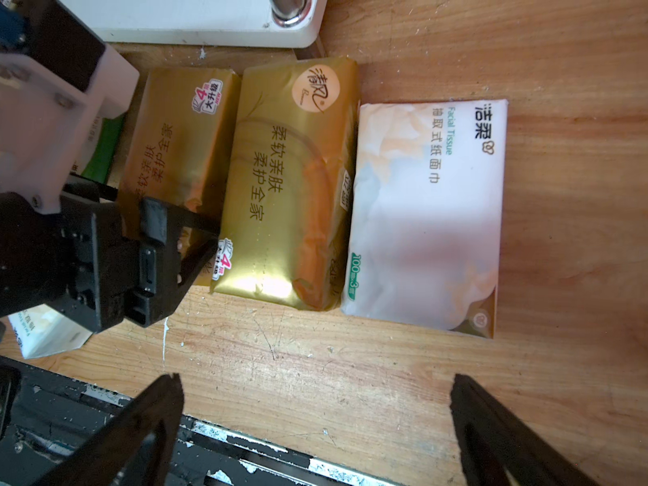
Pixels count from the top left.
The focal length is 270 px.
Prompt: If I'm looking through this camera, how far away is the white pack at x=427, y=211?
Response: 16.3 centimeters

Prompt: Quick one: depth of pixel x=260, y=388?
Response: 23.8 centimeters

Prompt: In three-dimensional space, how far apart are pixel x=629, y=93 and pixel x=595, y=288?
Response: 13.2 centimeters

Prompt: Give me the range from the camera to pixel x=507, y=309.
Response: 19.7 centimeters

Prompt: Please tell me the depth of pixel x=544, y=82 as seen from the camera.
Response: 20.7 centimeters

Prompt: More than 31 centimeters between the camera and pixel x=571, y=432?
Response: nope

